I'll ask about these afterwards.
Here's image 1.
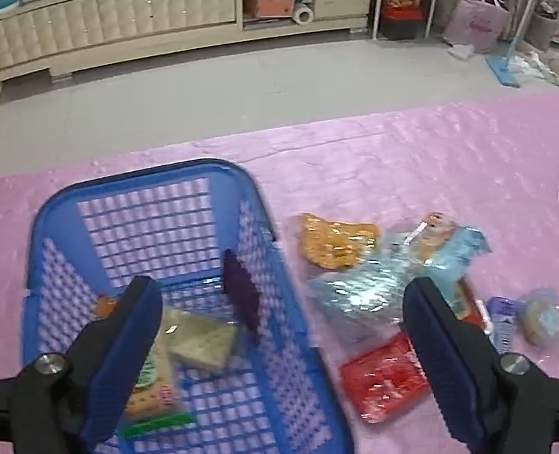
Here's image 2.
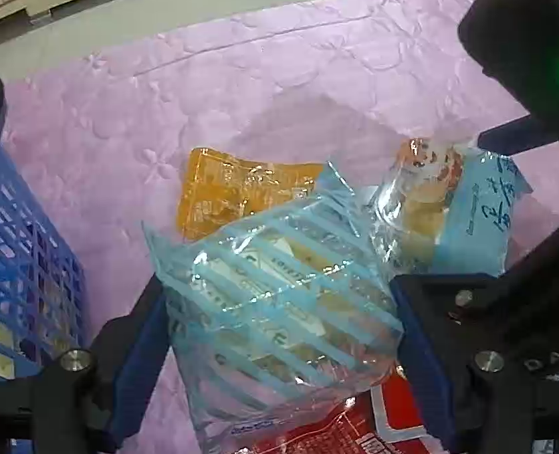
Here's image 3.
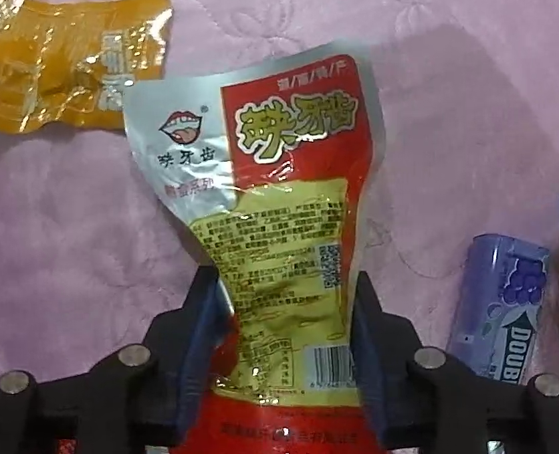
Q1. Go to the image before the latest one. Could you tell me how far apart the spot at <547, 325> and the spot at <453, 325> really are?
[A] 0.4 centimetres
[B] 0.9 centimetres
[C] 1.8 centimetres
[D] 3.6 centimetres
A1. D

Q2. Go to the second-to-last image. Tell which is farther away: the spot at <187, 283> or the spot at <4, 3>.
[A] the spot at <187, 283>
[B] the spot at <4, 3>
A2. B

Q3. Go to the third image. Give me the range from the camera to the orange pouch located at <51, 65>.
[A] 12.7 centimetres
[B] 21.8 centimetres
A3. A

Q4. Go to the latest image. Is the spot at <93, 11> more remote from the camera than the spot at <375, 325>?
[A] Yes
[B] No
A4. A

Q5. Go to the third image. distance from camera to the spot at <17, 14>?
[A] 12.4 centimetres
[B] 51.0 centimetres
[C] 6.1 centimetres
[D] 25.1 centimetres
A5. A

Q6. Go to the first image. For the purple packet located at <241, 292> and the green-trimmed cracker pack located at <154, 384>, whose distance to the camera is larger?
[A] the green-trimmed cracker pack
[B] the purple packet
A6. B

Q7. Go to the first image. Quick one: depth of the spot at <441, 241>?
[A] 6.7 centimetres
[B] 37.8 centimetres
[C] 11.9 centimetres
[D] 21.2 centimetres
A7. B

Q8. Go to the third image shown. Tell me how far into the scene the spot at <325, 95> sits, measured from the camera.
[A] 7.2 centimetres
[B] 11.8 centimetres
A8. B

